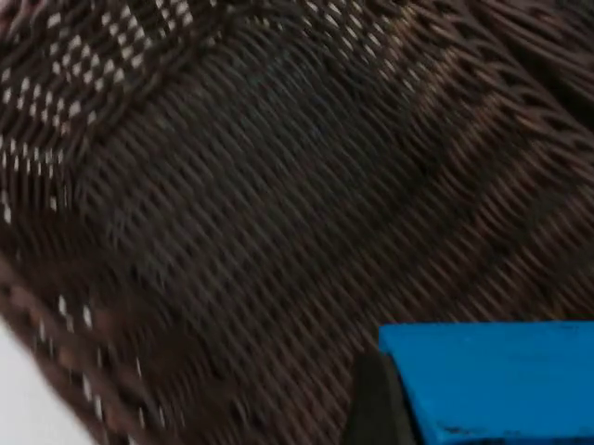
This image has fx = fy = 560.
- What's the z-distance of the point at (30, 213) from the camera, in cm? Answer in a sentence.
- The depth of the point at (30, 213) is 20.9 centimeters.
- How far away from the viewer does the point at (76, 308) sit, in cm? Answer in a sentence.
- The range from the camera to the point at (76, 308) is 18.7 centimeters.
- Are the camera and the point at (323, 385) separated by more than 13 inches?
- no
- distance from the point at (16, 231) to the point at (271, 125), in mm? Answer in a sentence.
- Measured in 3D, the distance from the point at (16, 231) to the point at (271, 125) is 106 millimeters.
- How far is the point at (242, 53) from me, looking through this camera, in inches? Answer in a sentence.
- Measured from the camera, the point at (242, 53) is 9.6 inches away.
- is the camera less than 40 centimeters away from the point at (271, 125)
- yes
